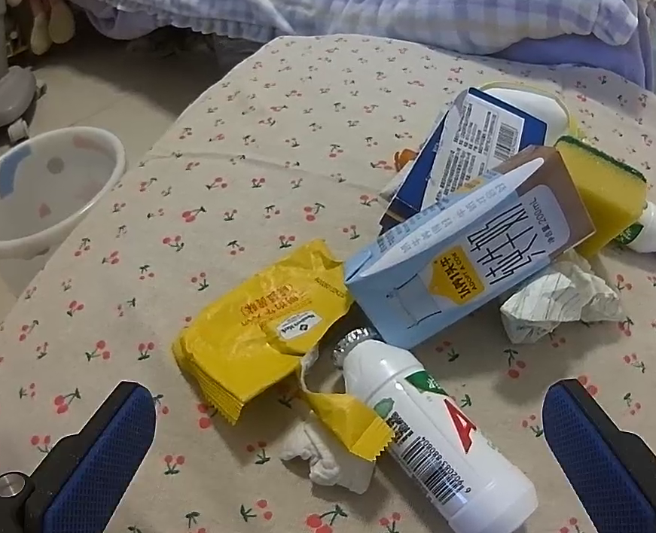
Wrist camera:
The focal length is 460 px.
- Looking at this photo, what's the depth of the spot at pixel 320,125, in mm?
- 401 mm
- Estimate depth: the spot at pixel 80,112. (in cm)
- 110 cm
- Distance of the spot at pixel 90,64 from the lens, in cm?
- 134 cm
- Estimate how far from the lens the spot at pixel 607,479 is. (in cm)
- 7 cm
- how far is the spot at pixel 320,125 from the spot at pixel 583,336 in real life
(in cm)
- 28 cm
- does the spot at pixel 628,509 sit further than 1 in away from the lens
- yes
